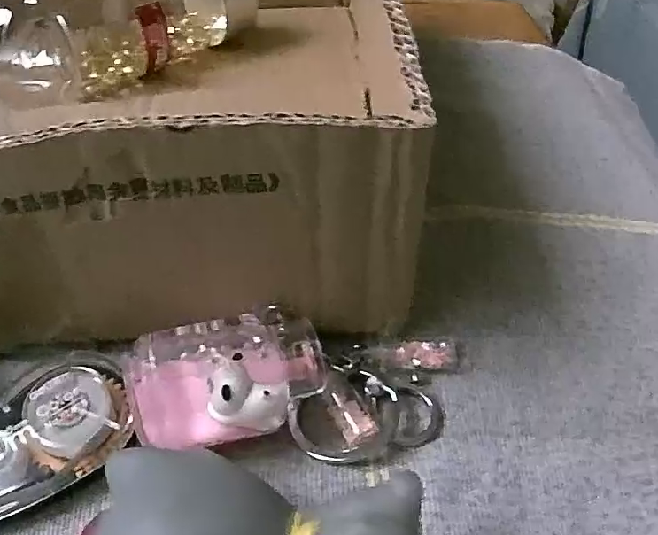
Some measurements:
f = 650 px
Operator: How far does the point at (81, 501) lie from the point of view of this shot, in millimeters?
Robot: ~163 millimeters.
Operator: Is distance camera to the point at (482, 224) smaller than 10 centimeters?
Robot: No.
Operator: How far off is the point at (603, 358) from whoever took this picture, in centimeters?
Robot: ~20.4 centimeters.
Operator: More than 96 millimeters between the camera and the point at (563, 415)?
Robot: Yes.
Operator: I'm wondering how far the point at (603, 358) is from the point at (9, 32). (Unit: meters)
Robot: ~0.282 meters.
